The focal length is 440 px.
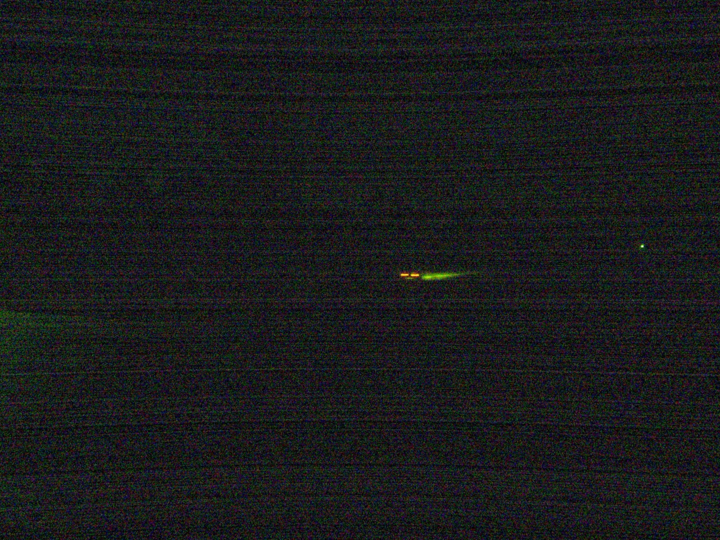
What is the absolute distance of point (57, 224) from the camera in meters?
30.6

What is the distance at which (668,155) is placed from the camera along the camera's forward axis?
5.16 metres

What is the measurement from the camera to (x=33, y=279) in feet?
73.1

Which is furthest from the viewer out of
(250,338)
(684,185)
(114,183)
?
(114,183)

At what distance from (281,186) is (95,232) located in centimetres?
2275

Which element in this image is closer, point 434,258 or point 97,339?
point 97,339

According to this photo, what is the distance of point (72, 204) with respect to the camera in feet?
111

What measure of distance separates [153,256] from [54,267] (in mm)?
6554

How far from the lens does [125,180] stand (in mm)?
68595

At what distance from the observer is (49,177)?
63681mm

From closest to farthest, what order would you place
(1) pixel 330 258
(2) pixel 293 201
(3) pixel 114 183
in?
(2) pixel 293 201, (1) pixel 330 258, (3) pixel 114 183

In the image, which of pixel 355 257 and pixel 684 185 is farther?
pixel 355 257

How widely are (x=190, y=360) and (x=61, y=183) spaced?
68188 millimetres

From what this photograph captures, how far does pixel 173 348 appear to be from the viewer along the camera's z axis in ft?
24.4

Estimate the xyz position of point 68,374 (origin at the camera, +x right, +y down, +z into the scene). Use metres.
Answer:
(-4.88, 1.67, 7.12)

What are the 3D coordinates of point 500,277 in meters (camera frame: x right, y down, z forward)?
(18.83, 1.02, 60.66)

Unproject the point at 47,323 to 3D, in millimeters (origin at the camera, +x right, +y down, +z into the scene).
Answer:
(-7101, 1168, 9675)

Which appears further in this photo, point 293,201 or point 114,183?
point 114,183

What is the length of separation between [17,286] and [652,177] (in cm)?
2831

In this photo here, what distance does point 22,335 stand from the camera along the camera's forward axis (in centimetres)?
963

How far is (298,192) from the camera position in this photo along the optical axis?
46.9 m

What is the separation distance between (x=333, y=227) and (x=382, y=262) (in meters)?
8.83

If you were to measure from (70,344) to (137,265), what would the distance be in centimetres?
1163
